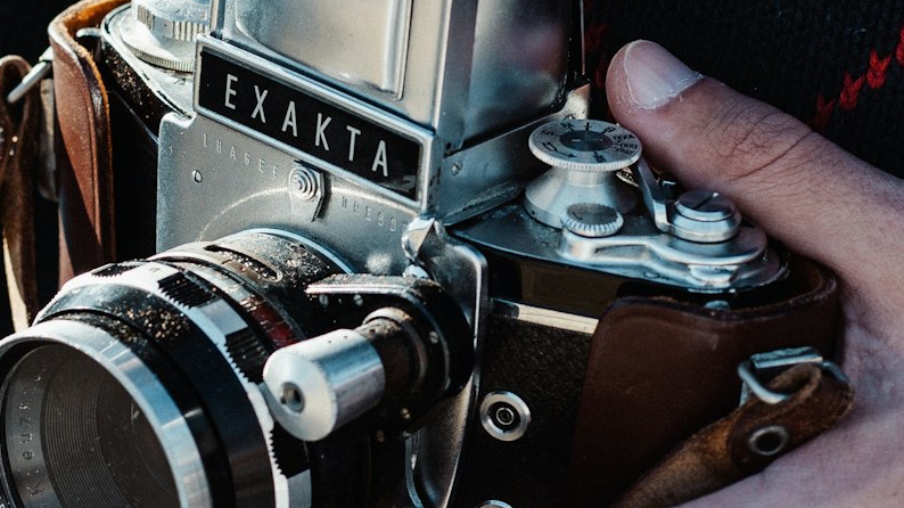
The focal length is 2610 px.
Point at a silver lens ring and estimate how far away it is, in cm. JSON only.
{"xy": [223, 338], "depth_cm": 42.8}
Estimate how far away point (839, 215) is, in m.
0.428
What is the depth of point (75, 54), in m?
0.492
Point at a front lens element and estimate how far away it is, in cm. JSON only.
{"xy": [92, 475], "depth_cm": 46.0}
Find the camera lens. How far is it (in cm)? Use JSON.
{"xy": [158, 440], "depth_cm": 41.8}
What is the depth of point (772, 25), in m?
0.464
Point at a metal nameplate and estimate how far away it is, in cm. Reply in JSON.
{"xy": [307, 124], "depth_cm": 45.2}
